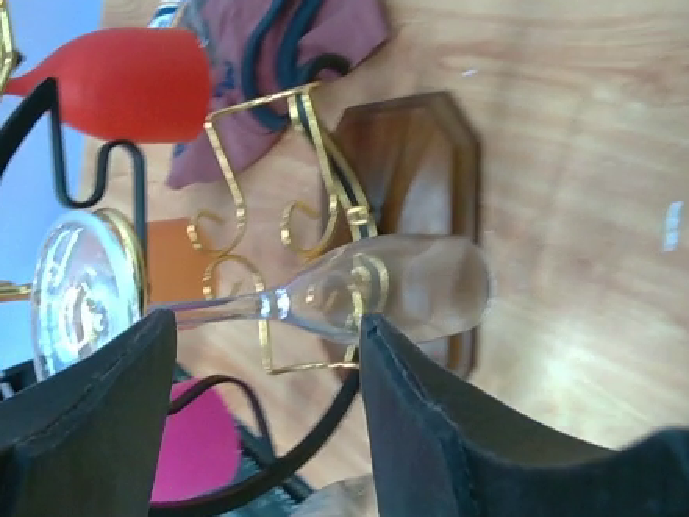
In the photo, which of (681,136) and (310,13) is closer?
(681,136)

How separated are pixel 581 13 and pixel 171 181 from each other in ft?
1.272

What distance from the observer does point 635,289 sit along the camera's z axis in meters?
0.342

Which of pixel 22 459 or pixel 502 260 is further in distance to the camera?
pixel 502 260

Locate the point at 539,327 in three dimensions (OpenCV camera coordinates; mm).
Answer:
(117, 41, 379)

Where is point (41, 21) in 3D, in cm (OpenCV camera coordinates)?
(-40.4, -31.7, 76.9)

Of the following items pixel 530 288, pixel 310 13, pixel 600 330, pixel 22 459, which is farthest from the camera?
pixel 310 13

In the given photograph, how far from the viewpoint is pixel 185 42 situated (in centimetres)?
38.9

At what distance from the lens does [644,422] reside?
0.340 metres

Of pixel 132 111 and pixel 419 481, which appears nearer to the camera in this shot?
pixel 419 481

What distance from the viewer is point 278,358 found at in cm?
54.4

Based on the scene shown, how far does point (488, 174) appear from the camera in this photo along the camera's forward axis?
0.399 meters

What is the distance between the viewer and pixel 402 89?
1.454 ft

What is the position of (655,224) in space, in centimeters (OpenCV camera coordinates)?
(16.4, -1.8, 33.4)

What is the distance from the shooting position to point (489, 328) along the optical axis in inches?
15.80

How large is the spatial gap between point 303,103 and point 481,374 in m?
0.207

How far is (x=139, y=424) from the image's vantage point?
11.2 centimetres

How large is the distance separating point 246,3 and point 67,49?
0.192 meters

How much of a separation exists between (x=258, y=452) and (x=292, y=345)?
0.114m

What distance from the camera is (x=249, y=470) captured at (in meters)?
0.561

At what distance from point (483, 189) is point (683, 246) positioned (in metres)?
0.119

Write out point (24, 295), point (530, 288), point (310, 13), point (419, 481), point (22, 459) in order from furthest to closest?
1. point (310, 13)
2. point (530, 288)
3. point (24, 295)
4. point (419, 481)
5. point (22, 459)
